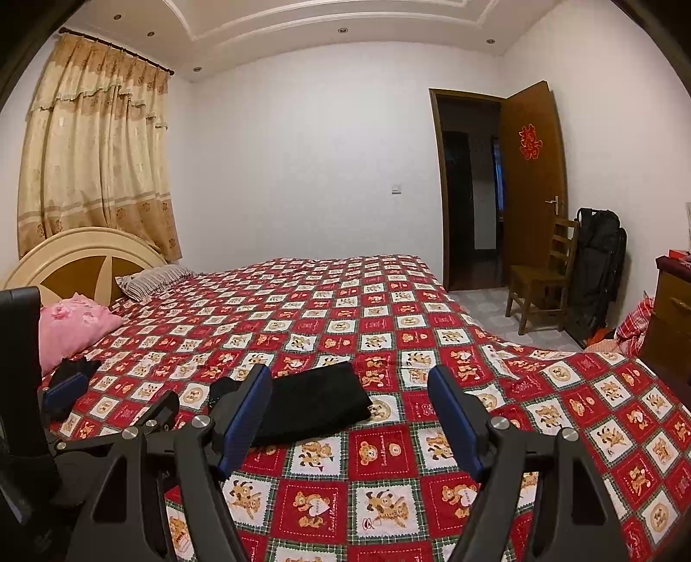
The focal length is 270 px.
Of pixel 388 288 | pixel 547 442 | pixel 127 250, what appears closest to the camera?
pixel 547 442

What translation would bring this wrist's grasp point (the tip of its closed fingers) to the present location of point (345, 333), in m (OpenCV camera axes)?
(-0.008, 0.055, 0.524)

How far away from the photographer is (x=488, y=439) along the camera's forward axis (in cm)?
6.8

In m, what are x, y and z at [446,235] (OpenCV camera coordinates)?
(0.892, -0.557, 2.237)

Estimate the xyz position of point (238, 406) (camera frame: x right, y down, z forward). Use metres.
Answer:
(-0.038, 0.038, 0.082)

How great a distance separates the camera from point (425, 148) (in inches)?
77.86

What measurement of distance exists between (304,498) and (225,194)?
2331 millimetres

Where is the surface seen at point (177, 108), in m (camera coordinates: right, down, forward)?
(-1.540, -1.703, 1.564)

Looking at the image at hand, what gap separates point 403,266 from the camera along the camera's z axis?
3.834ft

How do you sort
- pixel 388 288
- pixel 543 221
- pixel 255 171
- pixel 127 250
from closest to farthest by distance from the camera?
pixel 388 288 → pixel 127 250 → pixel 543 221 → pixel 255 171

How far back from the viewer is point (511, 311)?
1842 millimetres

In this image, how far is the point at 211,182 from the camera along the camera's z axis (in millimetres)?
1964

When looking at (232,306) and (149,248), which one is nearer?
(232,306)

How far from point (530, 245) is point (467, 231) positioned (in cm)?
156.8

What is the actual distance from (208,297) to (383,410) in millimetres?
970

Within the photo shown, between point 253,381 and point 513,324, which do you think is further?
point 513,324

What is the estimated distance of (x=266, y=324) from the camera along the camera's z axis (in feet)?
2.435

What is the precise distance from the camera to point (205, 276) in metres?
1.501

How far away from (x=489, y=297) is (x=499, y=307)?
256mm

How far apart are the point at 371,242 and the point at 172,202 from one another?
1759 millimetres

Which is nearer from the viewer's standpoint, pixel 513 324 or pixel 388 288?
pixel 388 288

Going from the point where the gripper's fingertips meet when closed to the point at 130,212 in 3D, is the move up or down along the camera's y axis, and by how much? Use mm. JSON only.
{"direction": "up", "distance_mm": 627}

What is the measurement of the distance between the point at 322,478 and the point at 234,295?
0.929m

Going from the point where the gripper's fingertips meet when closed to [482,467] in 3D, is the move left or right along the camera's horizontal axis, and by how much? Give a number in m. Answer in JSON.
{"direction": "right", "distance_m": 0.039}

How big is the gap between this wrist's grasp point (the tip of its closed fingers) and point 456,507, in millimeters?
251

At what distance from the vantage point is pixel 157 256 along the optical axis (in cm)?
158.6

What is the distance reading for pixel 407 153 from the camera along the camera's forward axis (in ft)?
6.559
